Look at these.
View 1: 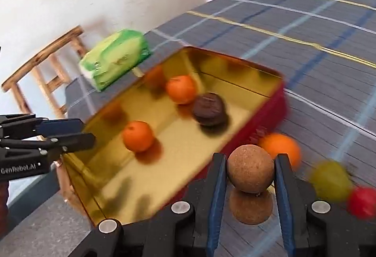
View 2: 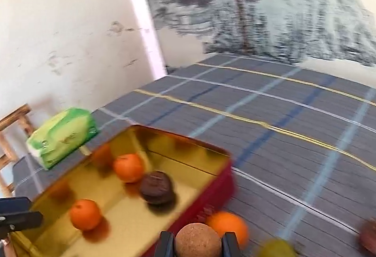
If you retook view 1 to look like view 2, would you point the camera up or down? up
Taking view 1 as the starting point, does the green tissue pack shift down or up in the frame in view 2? down
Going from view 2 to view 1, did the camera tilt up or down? down
